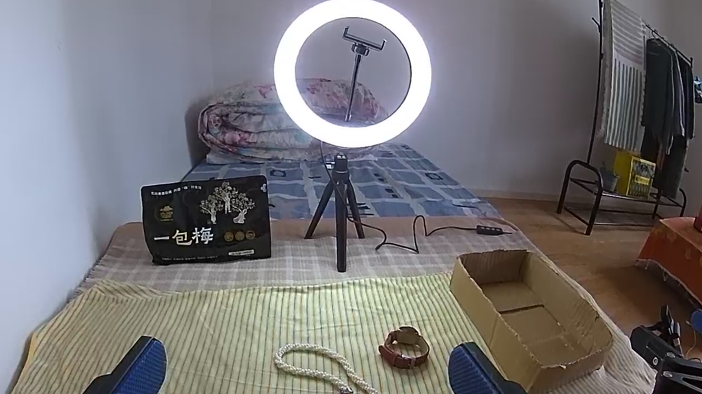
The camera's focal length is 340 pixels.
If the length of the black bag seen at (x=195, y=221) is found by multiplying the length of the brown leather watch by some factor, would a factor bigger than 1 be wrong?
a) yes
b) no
b)
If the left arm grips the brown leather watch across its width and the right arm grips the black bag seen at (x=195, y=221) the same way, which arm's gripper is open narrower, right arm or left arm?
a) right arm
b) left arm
b)
